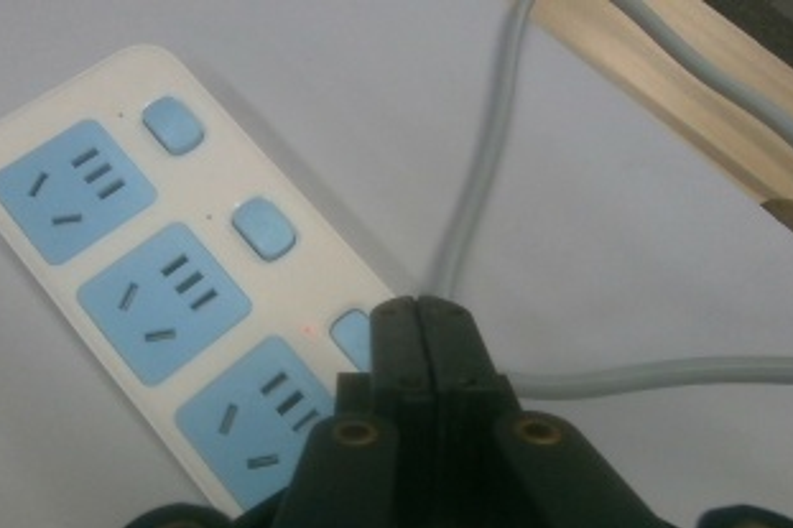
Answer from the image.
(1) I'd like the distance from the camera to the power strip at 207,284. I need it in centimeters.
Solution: Looks like 15.0 cm.
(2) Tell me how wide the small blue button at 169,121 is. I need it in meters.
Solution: Around 0.012 m, I'd say.
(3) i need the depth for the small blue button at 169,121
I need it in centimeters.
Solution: I'd estimate 16.2 cm.
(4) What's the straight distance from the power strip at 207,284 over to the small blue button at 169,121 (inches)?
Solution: ~2.0 in
